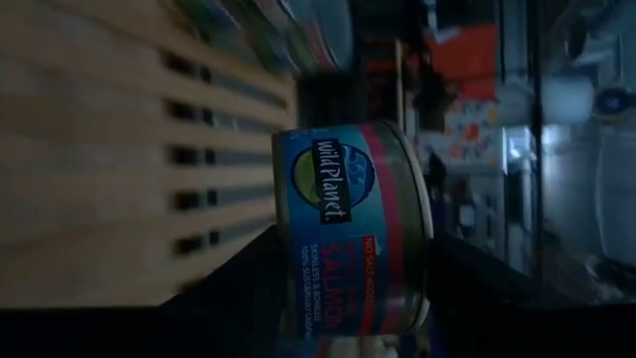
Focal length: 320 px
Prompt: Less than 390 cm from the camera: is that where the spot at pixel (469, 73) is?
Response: Yes

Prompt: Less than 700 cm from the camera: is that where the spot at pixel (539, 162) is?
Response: Yes

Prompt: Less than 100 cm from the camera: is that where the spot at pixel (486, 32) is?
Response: No

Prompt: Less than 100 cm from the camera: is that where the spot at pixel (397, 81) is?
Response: No

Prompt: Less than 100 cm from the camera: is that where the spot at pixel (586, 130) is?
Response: No

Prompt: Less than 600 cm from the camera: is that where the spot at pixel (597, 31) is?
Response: Yes

